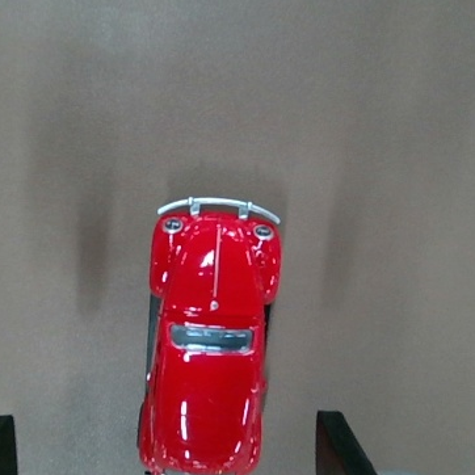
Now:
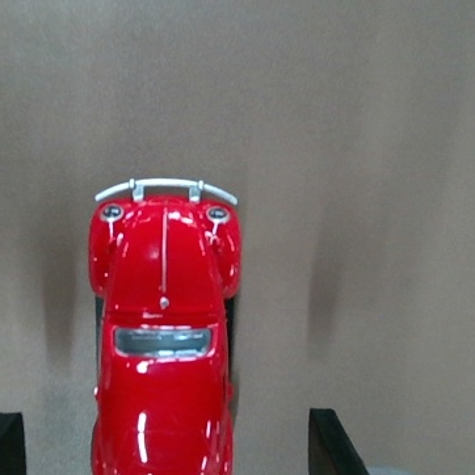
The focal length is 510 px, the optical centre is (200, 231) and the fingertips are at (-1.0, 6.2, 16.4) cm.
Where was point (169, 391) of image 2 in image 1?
[212, 381]
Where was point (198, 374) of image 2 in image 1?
[239, 368]
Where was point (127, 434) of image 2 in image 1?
[173, 415]
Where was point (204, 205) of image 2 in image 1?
[251, 222]
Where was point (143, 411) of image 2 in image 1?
[188, 396]
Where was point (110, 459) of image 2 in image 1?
[157, 436]
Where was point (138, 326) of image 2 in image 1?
[190, 324]
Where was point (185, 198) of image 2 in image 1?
[235, 216]
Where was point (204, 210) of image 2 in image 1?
[251, 227]
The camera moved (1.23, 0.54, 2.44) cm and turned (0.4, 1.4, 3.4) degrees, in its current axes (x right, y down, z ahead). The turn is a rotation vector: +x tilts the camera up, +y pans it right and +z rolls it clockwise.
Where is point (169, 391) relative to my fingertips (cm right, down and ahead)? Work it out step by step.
Match in image 1: (212, 381)
Lens distortion: small
Without the rotation = (212, 381) rotated by (-0.4, -1.4, -3.4) degrees = (209, 384)
Shift in x = 209 − 169 = 40 px
Pixels from centre = 209 − 200 = 9 px
Depth = (focal length × move right − pixels from centre × move ahead) ÷ shift = (510 × 1.23 − 9 × 2.44) ÷ 40 = (627.3 − 21.96) ÷ 40 = 605.34 ÷ 40 = 15.1 cm
Right of the camera = (x − centre x) × depth ÷ focal length = (169 − 200) × 15.1 ÷ 510 = -0.9 cm
Down from the camera = (y − centre y) × depth ÷ focal length = (391 − 231) × 15.1 ÷ 510 = 4.7 cm
From the fingertips = (right, down, depth) − fingertips = (-0.9, 4.7, 15.1) − (-1.0, 6.2, 16.4) = (0.1, -1.5, -1.3) cm
Is that point where the fingertips would close? maybe
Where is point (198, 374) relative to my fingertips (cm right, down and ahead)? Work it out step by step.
Match in image 1: (239, 368)
Lens distortion: small
Without the rotation = (239, 368) rotated by (-0.4, -1.4, -3.4) degrees = (235, 369)
Shift in x = 235 − 198 = 37 px
Pixels from centre = 235 − 200 = 35 px
Depth = (focal length × move right − pixels from centre × move ahead) ÷ shift = (510 × 1.23 − 35 × 2.44) ÷ 37 = (627.3 − 85.4) ÷ 37 = 541.9 ÷ 37 = 14.6 cm
Right of the camera = (x − centre x) × depth ÷ focal length = (198 − 200) × 14.6 ÷ 510 = -0.1 cm
Down from the camera = (y − centre y) × depth ÷ focal length = (374 − 231) × 14.6 ÷ 510 = 4.1 cm
From the fingertips = (right, down, depth) − fingertips = (-0.1, 4.1, 14.6) − (-1.0, 6.2, 16.4) = (0.9, -2.1, -1.8) cm
Is that point where the fingertips would close? no
